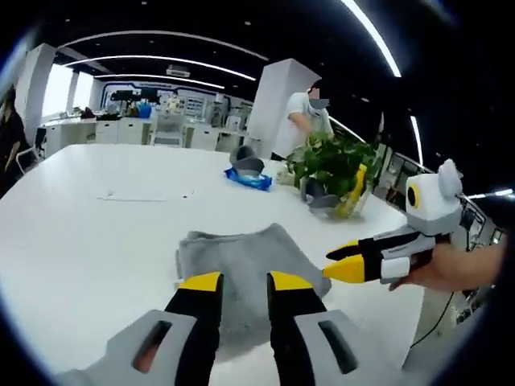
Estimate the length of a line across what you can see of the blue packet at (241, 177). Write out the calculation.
Real size ≈ 17.1 cm
Edge pixels: (225, 174), (271, 184)
Size in the image = √((271 − 225)² + (184 − 174)²) = 47 px
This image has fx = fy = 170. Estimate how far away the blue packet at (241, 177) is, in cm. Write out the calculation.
Depth = focal length × real size / size in the image = 170 × 17.1 / 47 = 61.9 cm
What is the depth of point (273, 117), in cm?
295.8
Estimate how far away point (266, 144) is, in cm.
311.2
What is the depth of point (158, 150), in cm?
74.0
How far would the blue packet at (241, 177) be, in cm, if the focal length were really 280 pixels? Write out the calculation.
Depth = focal length × real size / size in the image = 280 × 17.1 / 47 = 101.9 cm
